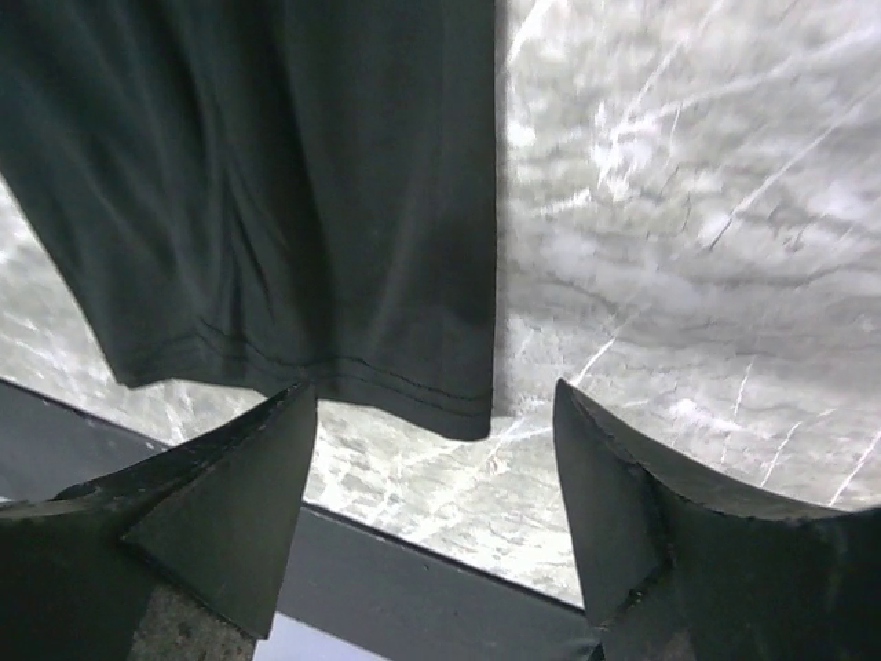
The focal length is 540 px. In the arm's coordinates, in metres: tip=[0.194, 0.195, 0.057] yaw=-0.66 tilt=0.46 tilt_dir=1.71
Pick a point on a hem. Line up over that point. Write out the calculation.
Hem: pixel (413, 391)
Going straight down, the gripper lands at: (482, 314)
Offset right in the image: about -0.025 m
Offset up in the image: about -0.037 m
Image right, in the arm's axes = (cos(yaw), sin(yaw)) = (cos(-0.66), sin(-0.66)) = (0.790, -0.613)
Image up, in the arm's axes = (-sin(yaw), cos(yaw)) = (0.613, 0.790)
Move = offset right * image right + offset up * image up = -0.025 * (0.790, -0.613) + (-0.037) * (0.613, 0.790) = (-0.042, -0.014) m
Goal = tip + move = (0.194, 0.195) + (-0.042, -0.014) = (0.152, 0.181) m
Length of the move = sqrt((-0.042)^2 + (-0.014)^2) = 0.044 m
Lined up before the move (within 0.02 m)? 0.044 >= 0.02, so no
